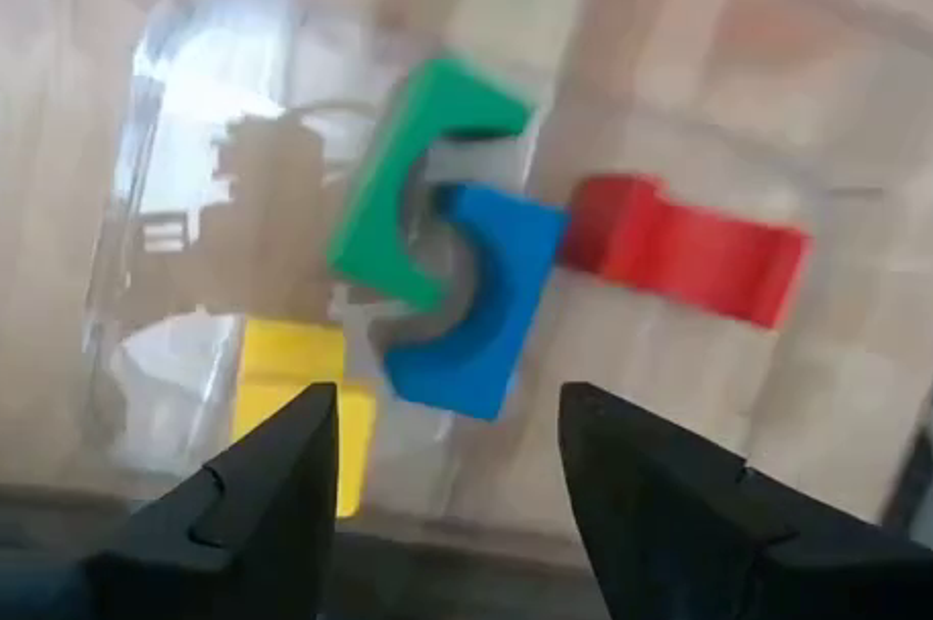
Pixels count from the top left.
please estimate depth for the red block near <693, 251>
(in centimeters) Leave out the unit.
19.4
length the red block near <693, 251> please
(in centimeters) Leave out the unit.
6.7
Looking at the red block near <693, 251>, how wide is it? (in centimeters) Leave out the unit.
2.8
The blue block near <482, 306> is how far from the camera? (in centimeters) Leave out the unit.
19.6
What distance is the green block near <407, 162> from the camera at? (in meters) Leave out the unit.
0.164
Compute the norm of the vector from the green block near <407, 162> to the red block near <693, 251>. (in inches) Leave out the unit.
3.6
